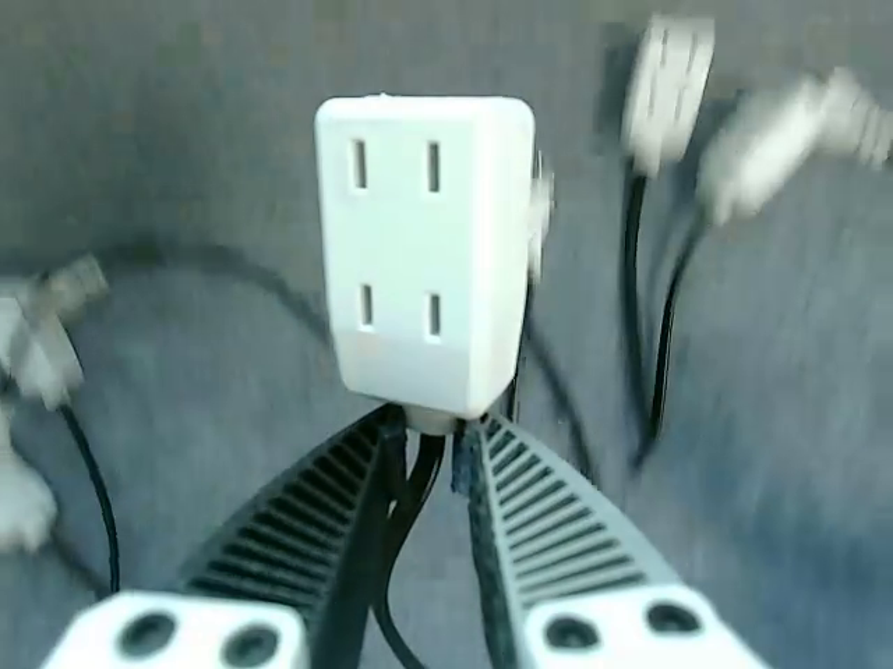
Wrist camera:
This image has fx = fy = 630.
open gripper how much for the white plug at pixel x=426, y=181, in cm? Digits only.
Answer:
3.7
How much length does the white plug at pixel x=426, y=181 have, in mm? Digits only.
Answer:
62
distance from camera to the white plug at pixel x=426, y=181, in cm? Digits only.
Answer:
10.0
